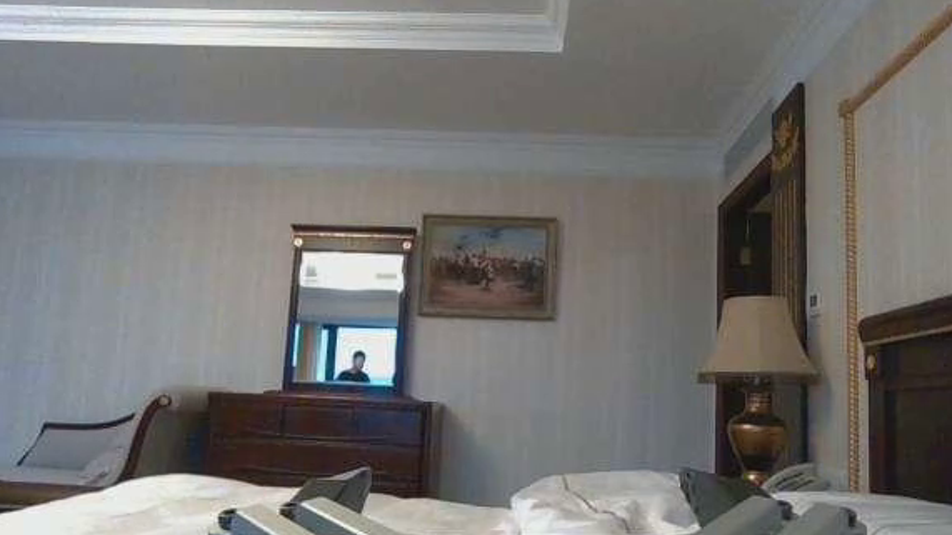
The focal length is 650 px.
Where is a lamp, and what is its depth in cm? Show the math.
Pixel: (757, 352)
Edge pixels: (725, 300), (786, 442)
Apparent size = √((786 - 725)² + (442 - 300)²) = 155 px
Actual size ≈ 56.4 cm
Distance from the camera = focal length × actual size / apparent size = 650 × 56.4 / 155 = 236.5 cm
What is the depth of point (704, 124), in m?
3.607
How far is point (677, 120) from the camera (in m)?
3.575
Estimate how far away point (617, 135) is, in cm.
380.6
